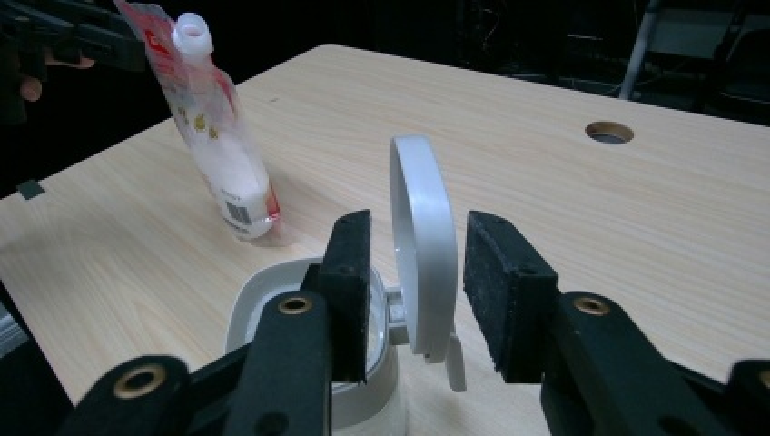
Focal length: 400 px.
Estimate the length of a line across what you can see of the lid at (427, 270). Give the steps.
Actual size ≈ 8.4 cm
Edge pixels: (413, 135), (438, 362)
Size in pixels = √((438 − 413)² + (362 − 135)²) = 228 px
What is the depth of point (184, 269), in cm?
35.7
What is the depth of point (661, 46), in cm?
140.7
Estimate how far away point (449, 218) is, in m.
0.12
